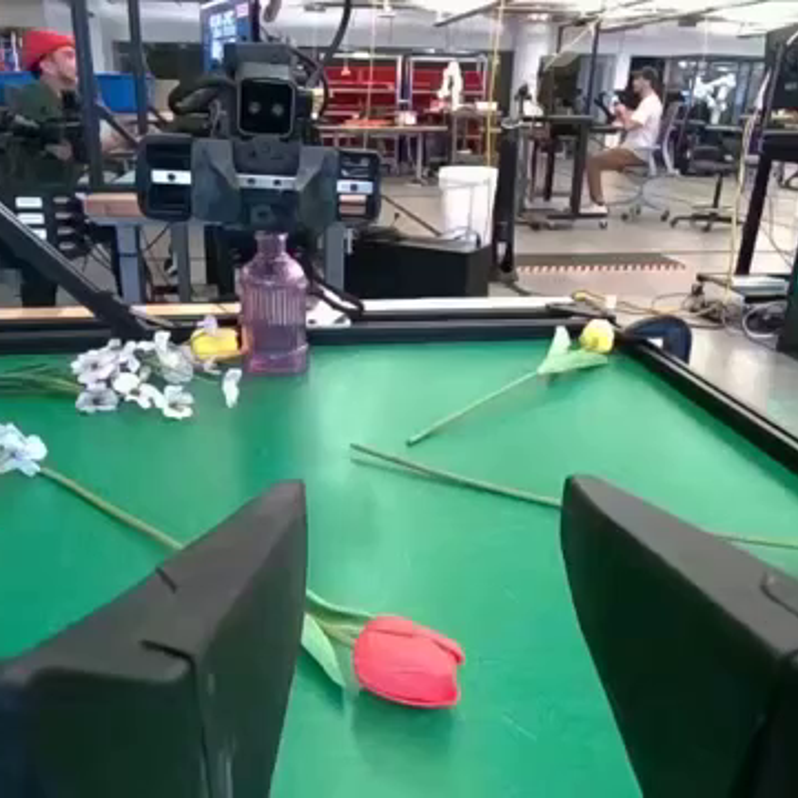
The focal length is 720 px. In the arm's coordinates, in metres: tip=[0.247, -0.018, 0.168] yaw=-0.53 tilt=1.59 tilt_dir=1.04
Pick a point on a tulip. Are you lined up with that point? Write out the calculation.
Tulip: pixel (406, 655)
Going straight down, the gripper lands: below the picture
Gap right in the picture ≈ 0.013 m
Gap up in the picture ≈ 0.149 m
Picture right, in the arm's axes = (cos(yaw), sin(yaw)) = (cos(-0.53), sin(-0.53)) = (0.863, -0.506)
Picture up, in the arm's axes = (-sin(yaw), cos(yaw)) = (0.506, 0.863)
Move = gap right * picture right + gap up * picture up = 0.013 * (0.863, -0.506) + 0.149 * (0.506, 0.863) = (0.087, 0.122) m
Target = tip + move = (0.247, -0.018) + (0.087, 0.122) = (0.334, 0.104) m
Length of the move = sqrt(0.087^2 + 0.122^2) = 0.150 m
Lined up (within 0.02 m)? 0.150 >= 0.02, so no
